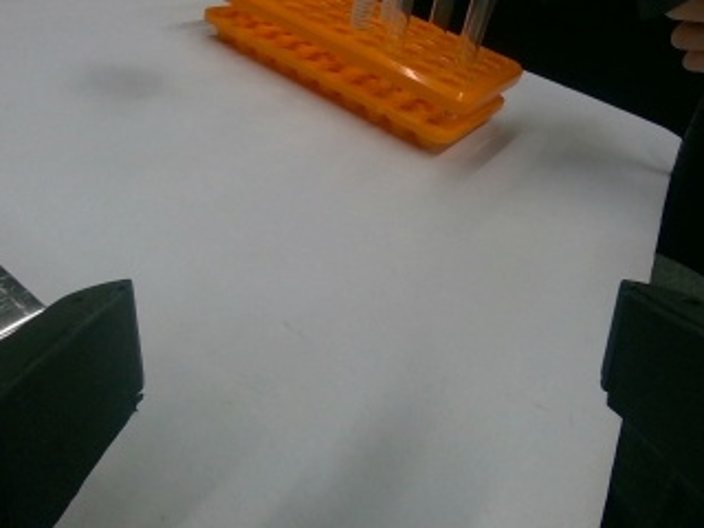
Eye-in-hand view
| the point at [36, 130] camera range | 25cm |
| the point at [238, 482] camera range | 15cm |
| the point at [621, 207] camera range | 35cm |
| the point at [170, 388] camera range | 16cm |
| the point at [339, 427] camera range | 17cm |
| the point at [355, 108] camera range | 36cm |
